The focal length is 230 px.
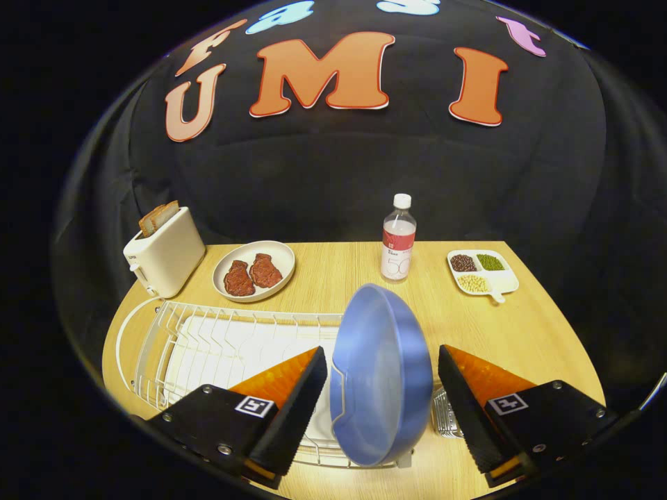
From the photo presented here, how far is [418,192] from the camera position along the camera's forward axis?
1.786 feet

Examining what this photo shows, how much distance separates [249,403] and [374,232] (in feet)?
1.982

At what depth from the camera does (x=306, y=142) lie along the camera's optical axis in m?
0.511

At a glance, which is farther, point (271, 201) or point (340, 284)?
point (271, 201)

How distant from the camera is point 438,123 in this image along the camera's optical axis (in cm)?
42.4

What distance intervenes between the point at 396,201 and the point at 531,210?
0.506 m

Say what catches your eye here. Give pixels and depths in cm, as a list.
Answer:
- dish rack (208, 347): 32.2 cm

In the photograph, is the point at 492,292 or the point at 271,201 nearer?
the point at 492,292

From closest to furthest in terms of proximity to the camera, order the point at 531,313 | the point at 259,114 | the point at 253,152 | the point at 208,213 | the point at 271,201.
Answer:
the point at 531,313 < the point at 259,114 < the point at 253,152 < the point at 271,201 < the point at 208,213

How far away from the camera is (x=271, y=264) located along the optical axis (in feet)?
1.613

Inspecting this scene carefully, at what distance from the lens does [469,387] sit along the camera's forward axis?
0.072 meters

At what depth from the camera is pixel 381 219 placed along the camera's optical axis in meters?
0.610

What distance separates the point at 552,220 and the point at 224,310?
893 millimetres

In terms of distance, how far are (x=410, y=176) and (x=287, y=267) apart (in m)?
0.390

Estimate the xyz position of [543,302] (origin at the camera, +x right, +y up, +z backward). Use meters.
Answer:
(0.430, -0.125, -0.309)

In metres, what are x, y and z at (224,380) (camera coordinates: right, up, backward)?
(-0.184, -0.222, -0.267)

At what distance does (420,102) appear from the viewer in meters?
0.400

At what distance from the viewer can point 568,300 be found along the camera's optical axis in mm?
471
